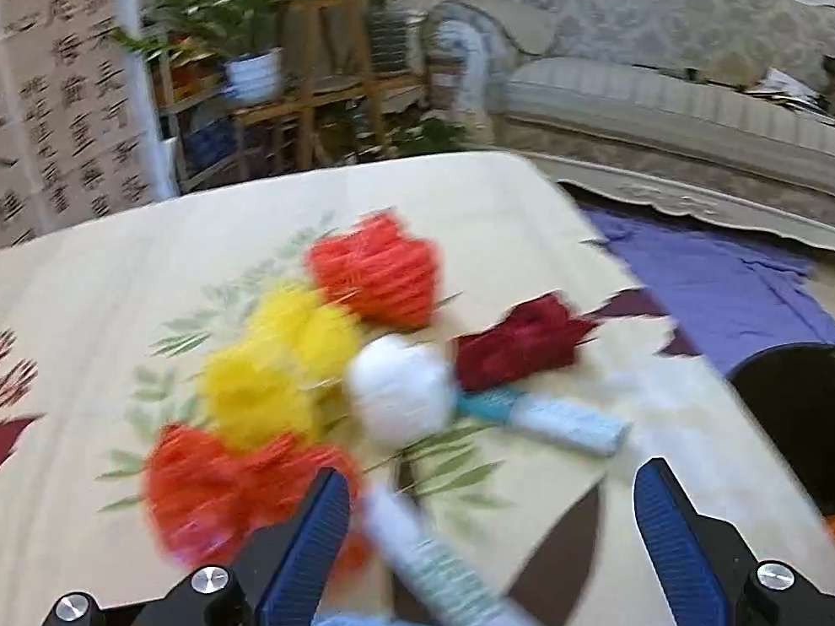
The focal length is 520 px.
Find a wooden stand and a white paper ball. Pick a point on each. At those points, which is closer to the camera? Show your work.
Wooden stand: pixel (307, 11), depth ≈ 108.1 cm
White paper ball: pixel (401, 388), depth ≈ 19.3 cm
Depths: 19.3 < 108.1
Closer: white paper ball
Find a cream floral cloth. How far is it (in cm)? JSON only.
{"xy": [72, 391], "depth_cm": 21.7}
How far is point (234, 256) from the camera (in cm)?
32.0
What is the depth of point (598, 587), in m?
0.162
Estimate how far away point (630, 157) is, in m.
1.567
